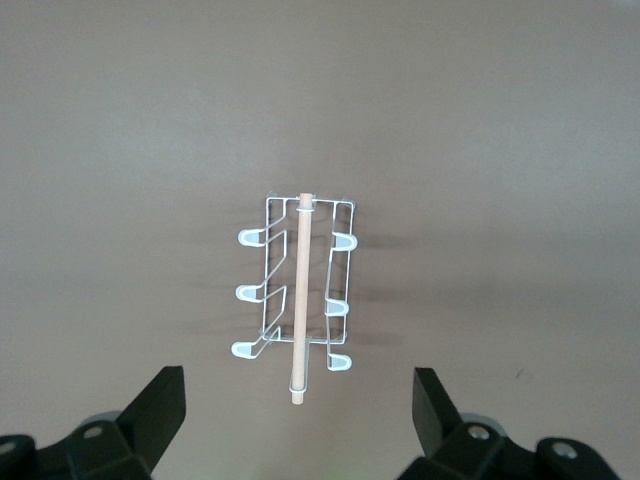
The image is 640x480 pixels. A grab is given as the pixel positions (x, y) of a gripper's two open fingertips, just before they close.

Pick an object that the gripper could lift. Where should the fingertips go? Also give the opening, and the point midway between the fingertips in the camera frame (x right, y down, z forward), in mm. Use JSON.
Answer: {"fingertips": [[288, 295], [316, 297]], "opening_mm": 34, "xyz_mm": [-25, 63, 471]}

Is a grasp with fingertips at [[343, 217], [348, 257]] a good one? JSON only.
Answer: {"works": true}

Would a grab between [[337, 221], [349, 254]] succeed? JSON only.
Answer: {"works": true}

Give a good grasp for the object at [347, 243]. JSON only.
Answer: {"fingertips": [[343, 221], [343, 254]]}

